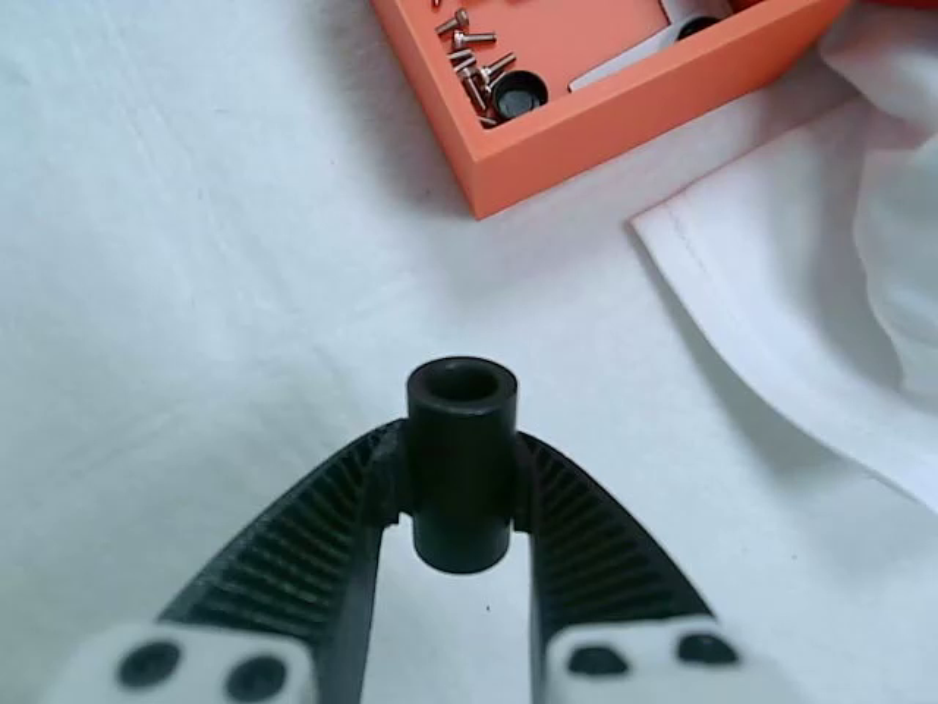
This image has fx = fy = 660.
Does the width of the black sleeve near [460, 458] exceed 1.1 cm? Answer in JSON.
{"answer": true}

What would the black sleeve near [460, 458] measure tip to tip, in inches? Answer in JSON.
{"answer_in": 1.7}

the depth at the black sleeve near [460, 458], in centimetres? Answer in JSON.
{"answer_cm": 12.1}

